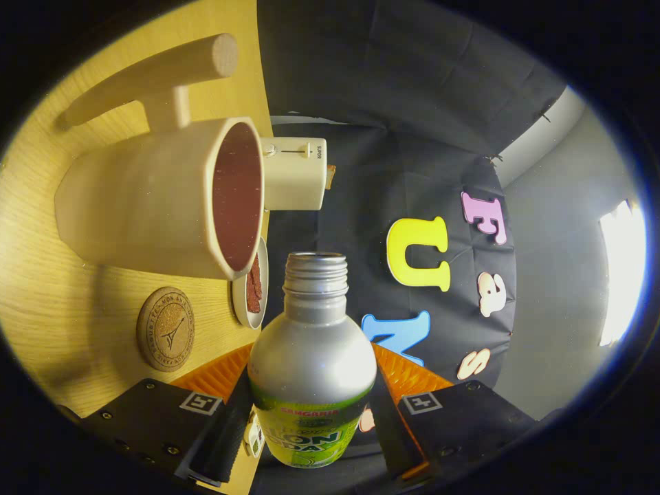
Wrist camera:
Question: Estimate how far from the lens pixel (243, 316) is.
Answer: 13 inches.

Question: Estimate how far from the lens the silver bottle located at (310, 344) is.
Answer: 3 inches.

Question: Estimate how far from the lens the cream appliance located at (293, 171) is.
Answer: 15 inches.

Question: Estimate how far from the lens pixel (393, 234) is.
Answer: 31 inches.

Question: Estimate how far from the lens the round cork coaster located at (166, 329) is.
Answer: 5 inches.

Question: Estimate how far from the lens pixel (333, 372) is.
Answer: 3 inches.

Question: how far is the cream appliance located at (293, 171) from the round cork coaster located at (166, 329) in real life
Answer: 14 inches.

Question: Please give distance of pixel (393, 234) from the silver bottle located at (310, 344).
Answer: 30 inches.

